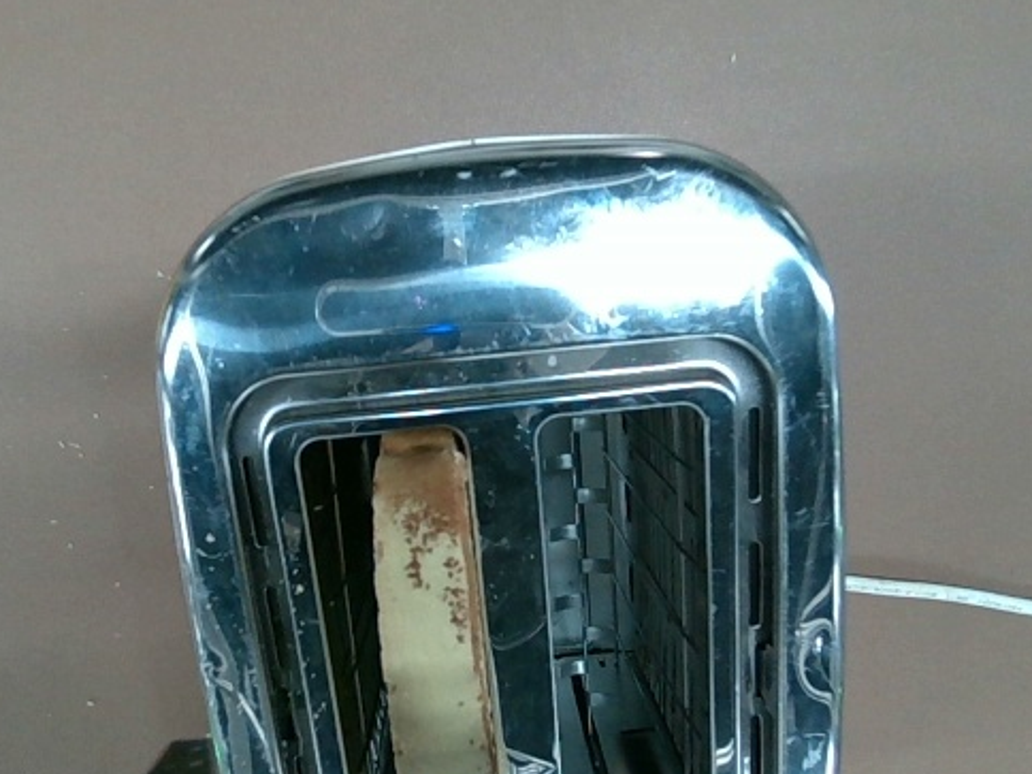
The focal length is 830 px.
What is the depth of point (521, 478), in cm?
17.9
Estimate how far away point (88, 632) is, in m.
0.384
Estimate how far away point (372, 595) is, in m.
0.209
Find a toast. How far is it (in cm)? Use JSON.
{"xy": [431, 674], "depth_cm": 17.0}
